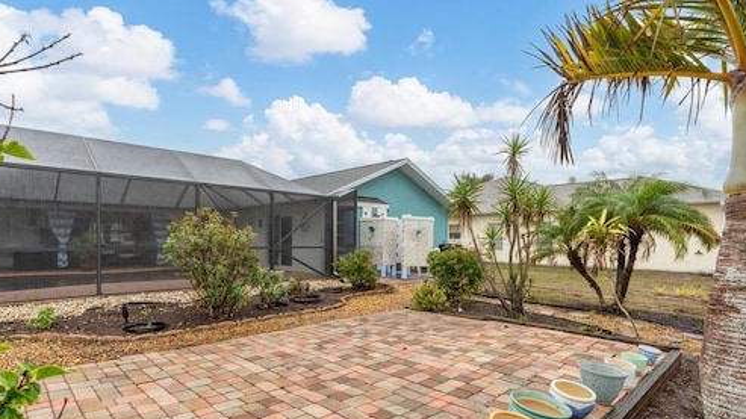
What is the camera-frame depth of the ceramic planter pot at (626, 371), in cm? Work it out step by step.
Edge pixels: (609, 357), (632, 387)
Real span across the view ≈ 34.3 cm
Span in pixels = √((632 - 609)² + (387 - 357)²) = 38 px
Focal length ≈ 380 px
Depth = focal length · real span / span in pixels = 380 · 34.3 / 38 = 343.0 cm
